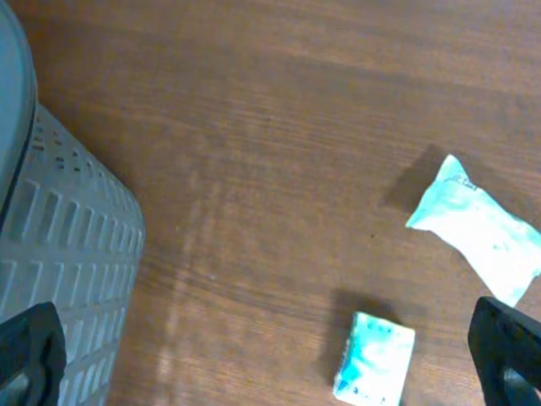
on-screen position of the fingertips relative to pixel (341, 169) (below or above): below
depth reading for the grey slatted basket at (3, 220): 15 centimetres
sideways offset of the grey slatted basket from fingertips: 10 centimetres to the left
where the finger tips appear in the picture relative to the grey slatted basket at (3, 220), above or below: below
